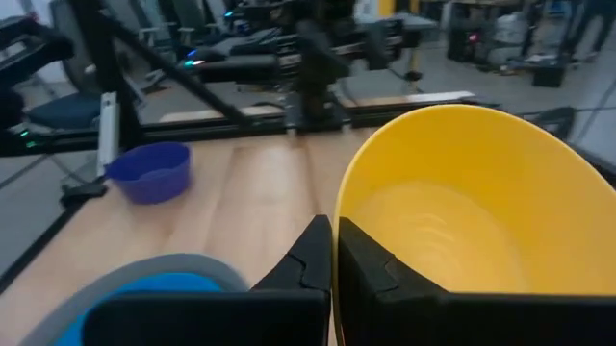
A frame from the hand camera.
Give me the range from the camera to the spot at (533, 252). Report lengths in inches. 5.2
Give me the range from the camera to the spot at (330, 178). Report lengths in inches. 18.5
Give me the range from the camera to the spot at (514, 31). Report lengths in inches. 153.0
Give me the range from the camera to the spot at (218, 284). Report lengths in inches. 9.5
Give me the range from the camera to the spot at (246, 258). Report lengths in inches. 13.3
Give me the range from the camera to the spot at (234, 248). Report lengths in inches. 13.9
